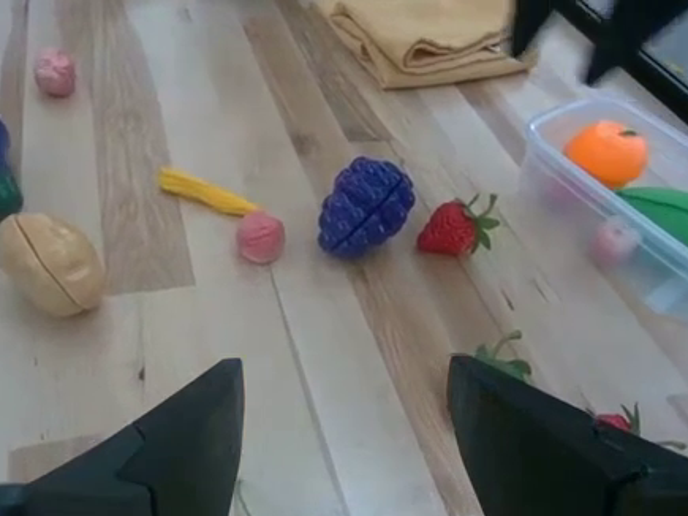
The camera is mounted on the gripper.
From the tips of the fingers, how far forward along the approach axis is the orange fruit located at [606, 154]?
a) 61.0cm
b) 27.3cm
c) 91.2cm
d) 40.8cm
b) 27.3cm
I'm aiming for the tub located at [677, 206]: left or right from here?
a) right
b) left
a) right
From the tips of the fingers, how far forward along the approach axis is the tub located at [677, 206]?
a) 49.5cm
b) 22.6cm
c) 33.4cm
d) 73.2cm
b) 22.6cm
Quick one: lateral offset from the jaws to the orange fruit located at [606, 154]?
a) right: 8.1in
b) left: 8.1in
a) right: 8.1in
